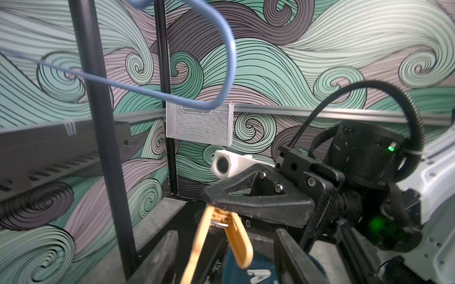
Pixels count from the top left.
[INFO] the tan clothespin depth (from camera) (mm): 113
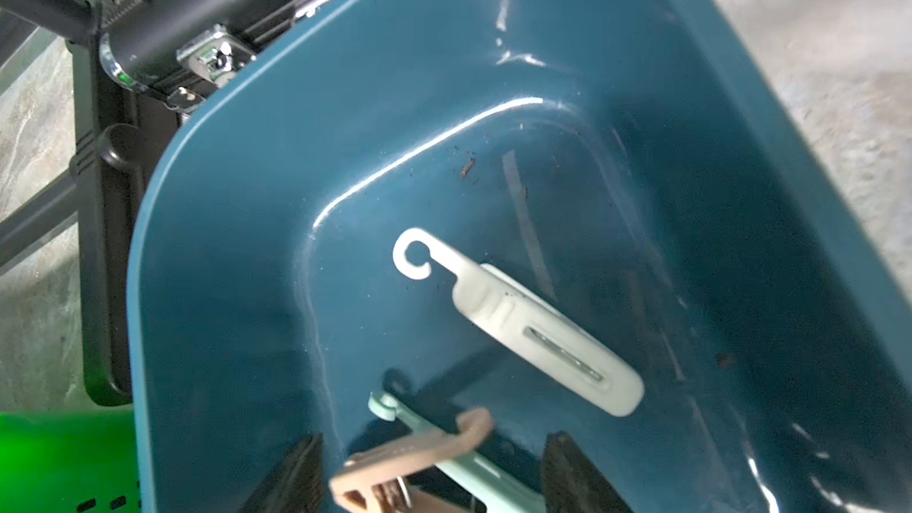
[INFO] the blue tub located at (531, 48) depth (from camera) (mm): 119
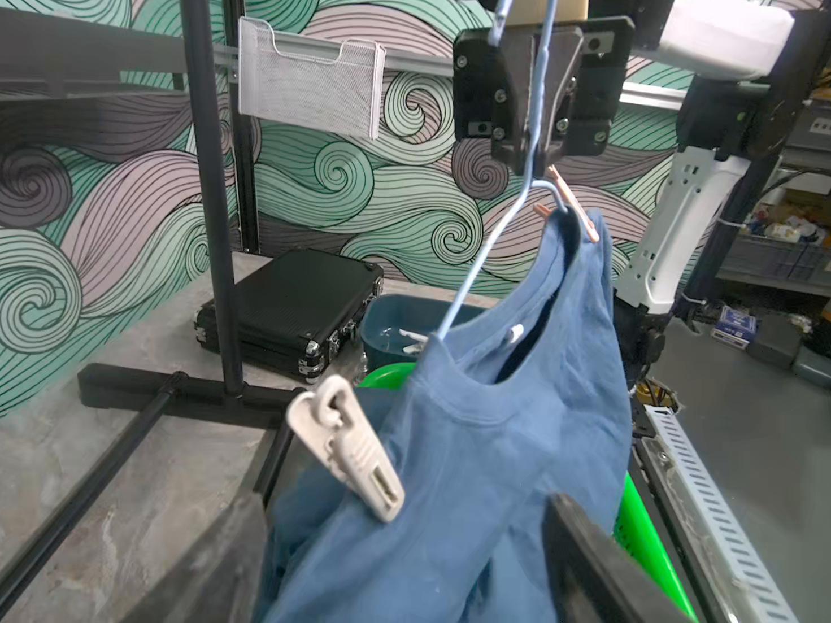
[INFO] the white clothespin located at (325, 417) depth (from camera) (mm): 115
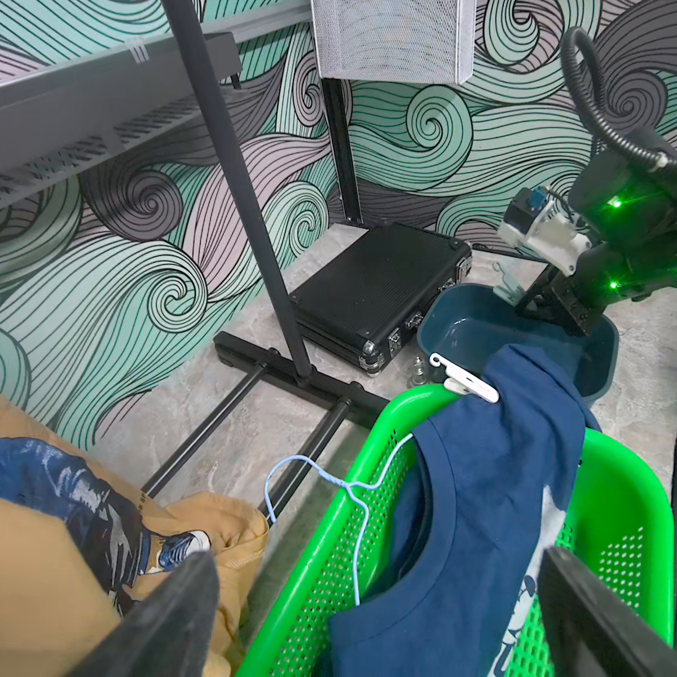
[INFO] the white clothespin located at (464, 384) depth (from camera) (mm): 394
